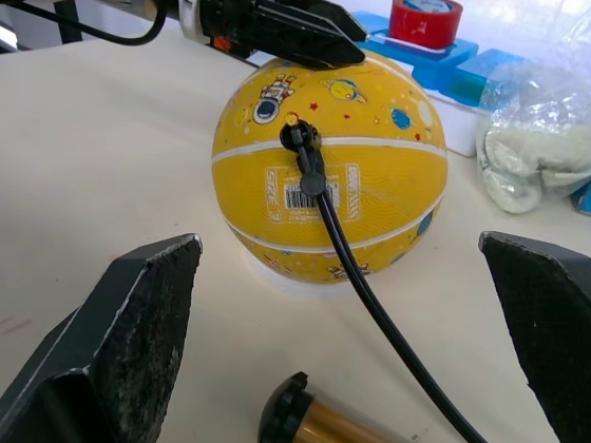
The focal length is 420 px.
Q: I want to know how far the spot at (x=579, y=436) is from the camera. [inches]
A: Maybe 2.7in.
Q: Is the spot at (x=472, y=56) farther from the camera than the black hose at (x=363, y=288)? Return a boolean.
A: True
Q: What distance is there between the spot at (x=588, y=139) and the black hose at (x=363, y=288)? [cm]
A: About 33.5cm.
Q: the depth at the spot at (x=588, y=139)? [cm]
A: The camera is 40.2cm from the spot at (x=588, y=139).
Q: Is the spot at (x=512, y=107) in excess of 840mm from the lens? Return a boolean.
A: False
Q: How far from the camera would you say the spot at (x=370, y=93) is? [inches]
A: Maybe 9.6in.
